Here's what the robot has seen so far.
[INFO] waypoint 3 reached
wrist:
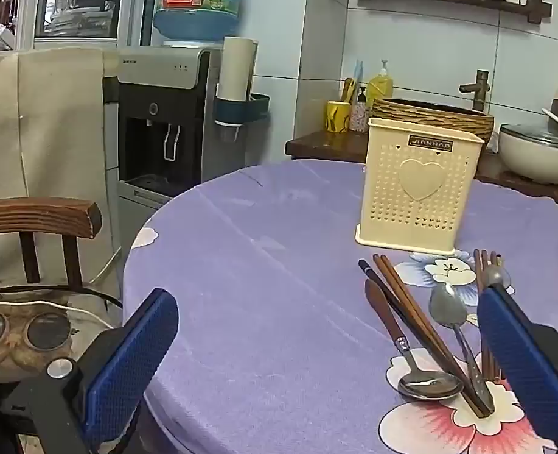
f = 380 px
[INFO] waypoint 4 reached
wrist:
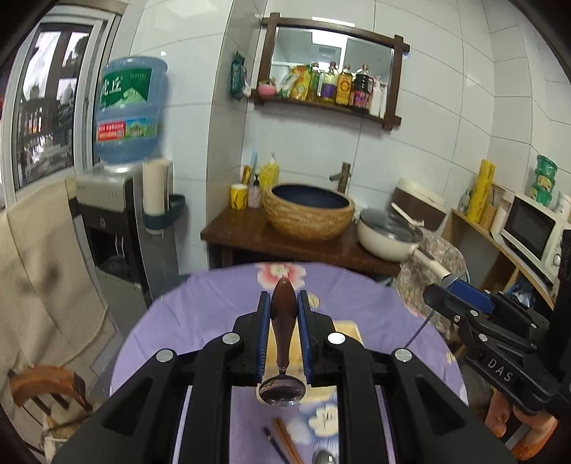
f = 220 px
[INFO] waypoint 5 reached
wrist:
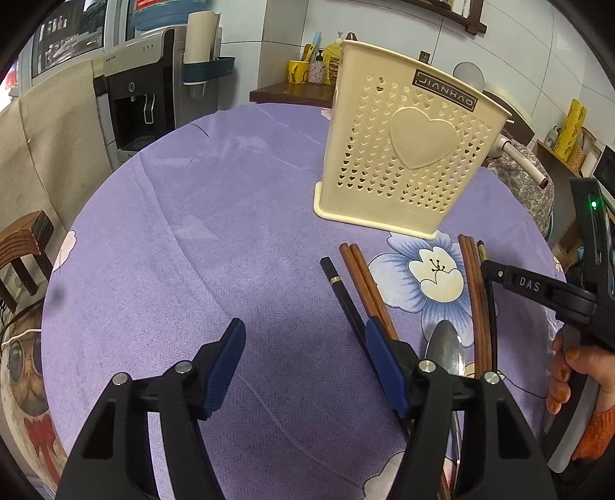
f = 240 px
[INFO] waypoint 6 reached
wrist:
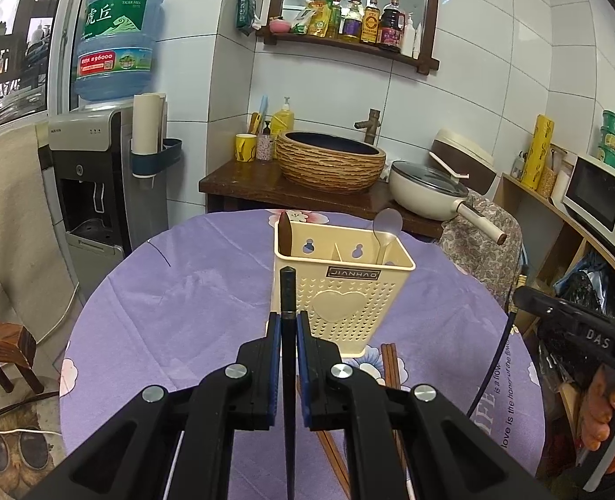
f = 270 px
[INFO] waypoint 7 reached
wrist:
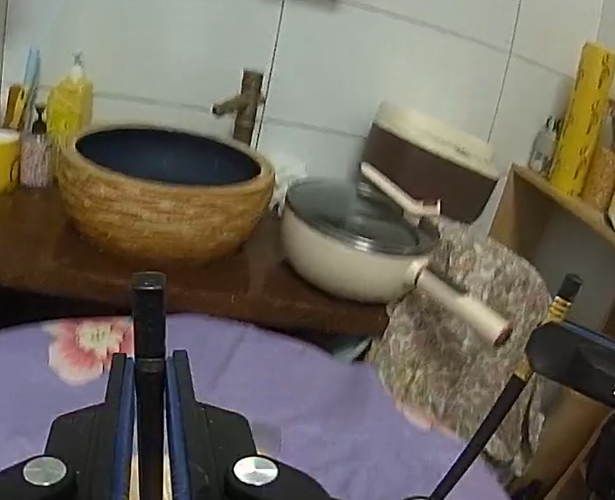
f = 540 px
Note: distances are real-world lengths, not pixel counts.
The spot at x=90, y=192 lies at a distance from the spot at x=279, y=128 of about 21.4 in.
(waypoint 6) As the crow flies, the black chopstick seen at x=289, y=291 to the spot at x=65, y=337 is 45.3 in.
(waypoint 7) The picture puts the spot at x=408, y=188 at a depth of 42.0 in.
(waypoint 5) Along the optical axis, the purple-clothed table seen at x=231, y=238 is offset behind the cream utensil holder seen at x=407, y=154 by 1.1 in.
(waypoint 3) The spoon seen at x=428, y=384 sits 9.2 in from the camera.
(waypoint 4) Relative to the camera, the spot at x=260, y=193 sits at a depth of 40.7 in.
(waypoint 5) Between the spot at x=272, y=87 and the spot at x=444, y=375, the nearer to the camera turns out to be the spot at x=444, y=375.
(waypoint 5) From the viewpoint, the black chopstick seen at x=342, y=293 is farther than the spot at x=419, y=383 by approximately 3.9 in.
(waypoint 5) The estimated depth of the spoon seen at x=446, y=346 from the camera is 5.1 in.
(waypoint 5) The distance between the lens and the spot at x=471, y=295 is 7.0 in.
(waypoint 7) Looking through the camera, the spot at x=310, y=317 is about 34.0 in away.
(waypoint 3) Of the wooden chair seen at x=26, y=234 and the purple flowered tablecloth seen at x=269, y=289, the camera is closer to the purple flowered tablecloth.
